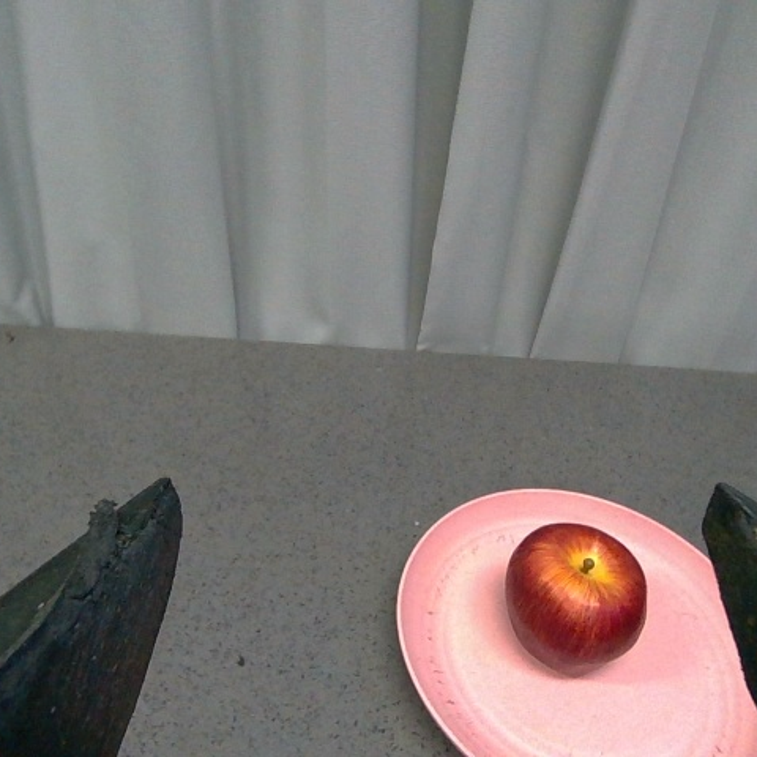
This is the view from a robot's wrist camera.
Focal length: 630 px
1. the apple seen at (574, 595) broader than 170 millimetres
no
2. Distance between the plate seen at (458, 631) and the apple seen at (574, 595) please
86 millimetres
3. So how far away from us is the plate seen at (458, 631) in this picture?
393 millimetres
